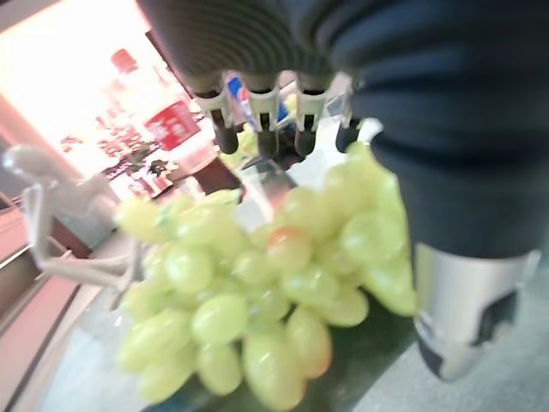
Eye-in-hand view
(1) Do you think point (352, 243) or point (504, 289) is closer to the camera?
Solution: point (504, 289)
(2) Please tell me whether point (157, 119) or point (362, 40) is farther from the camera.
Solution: point (157, 119)
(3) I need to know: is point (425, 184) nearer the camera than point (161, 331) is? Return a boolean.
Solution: true
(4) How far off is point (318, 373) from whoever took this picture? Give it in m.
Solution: 0.105m
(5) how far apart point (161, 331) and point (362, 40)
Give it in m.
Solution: 0.120m
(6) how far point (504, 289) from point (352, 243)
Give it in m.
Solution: 0.063m
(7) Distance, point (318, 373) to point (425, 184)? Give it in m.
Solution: 0.086m
